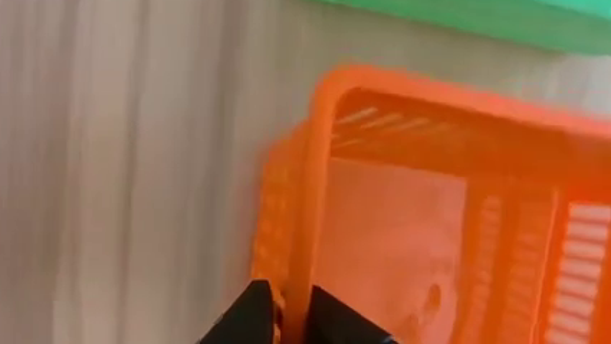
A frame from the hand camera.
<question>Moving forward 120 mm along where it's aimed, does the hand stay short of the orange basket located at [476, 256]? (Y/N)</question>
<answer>N.</answer>
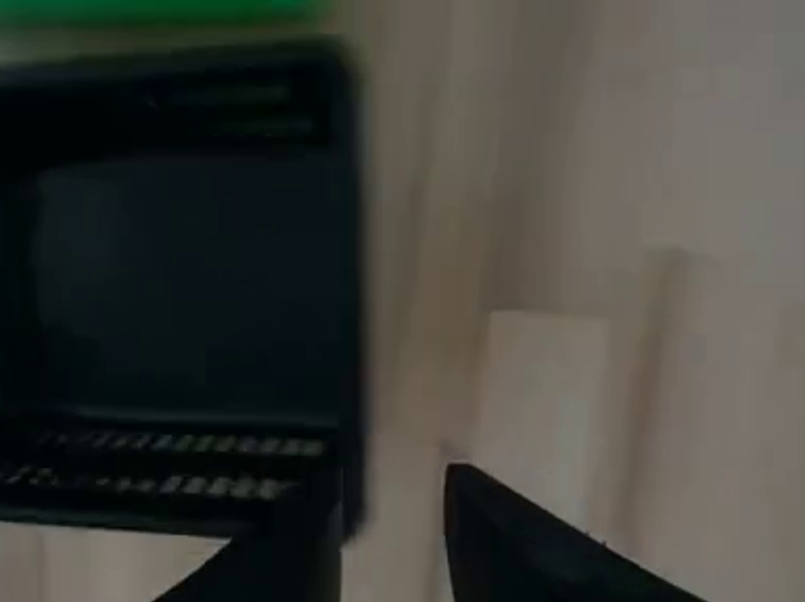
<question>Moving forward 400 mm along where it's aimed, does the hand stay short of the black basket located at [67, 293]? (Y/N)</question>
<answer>N.</answer>
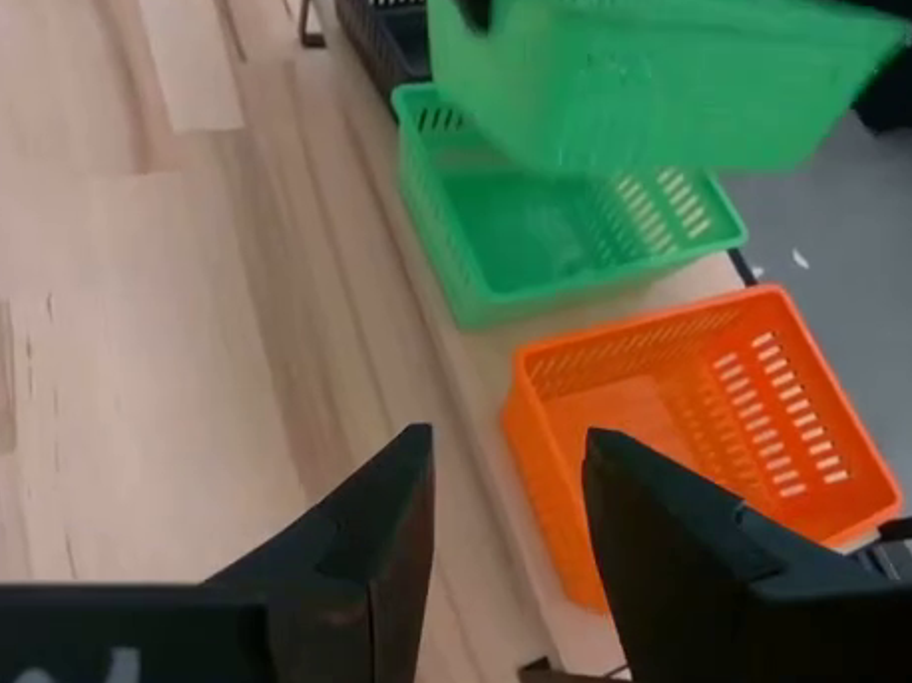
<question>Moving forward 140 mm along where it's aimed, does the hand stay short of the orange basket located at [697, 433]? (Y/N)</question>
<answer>Y.</answer>
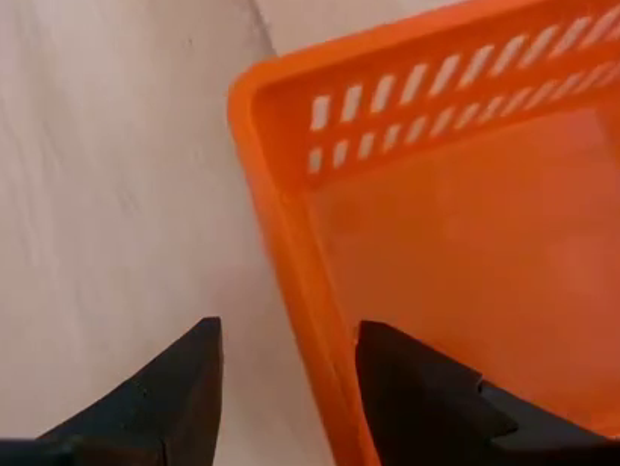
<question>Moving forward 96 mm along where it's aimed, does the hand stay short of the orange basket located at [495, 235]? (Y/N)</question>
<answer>N.</answer>
